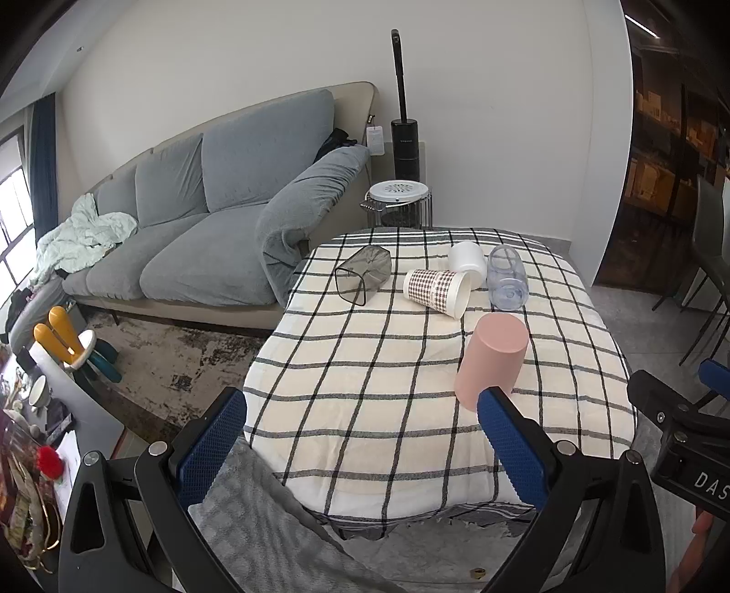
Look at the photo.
Question: hey, quick one: if someone slid the black vacuum over to the pink cup at column 492, row 361, would it be getting closer to the camera or farther from it?
Answer: Closer

Question: Quick one: in the image, is the black vacuum down or up from the white cup at column 465, row 256?
Answer: Up

Question: From what you can see, is the checked paper cup at column 445, row 291 too wide to fit between fingers opened to 2.7 centimetres?
Answer: Yep

Question: Please say which way the pink cup at column 492, row 361 must be moved horizontally for it to be centred in this photo.
Answer: Left

Question: the spot where the pink cup at column 492, row 361 is: what camera-relative move (left/right, up/down, forward/back) gets the checked paper cup at column 445, row 291 there?
Answer: Right: 0.7 centimetres / down: 7.7 centimetres / back: 14.4 centimetres

